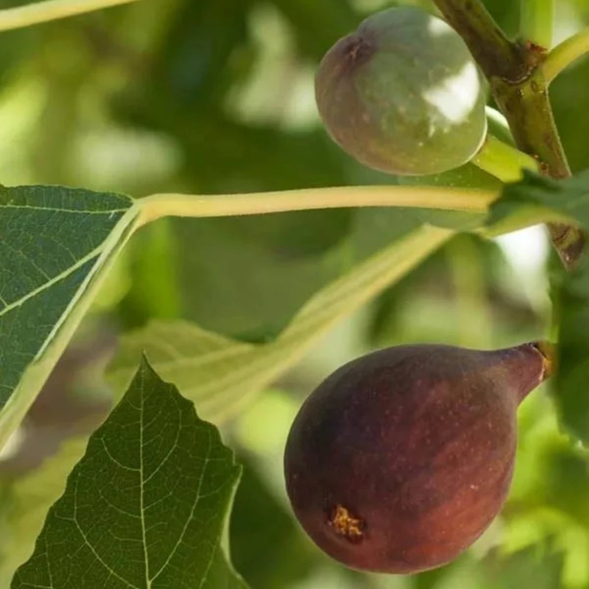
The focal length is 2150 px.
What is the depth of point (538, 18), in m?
0.477
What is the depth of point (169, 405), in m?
0.465
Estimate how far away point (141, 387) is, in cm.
46.5
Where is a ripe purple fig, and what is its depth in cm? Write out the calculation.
Position in the image: (409, 451)
Endpoints: (310, 534), (540, 346)
Apparent size = sqrt((540 - 310)^2 + (534 - 346)^2) = 297 px
Physical size: about 6.0 cm
Distance from the camera = focal length * physical size / apparent size = 2150 * 6.0 / 297 = 43.4 cm
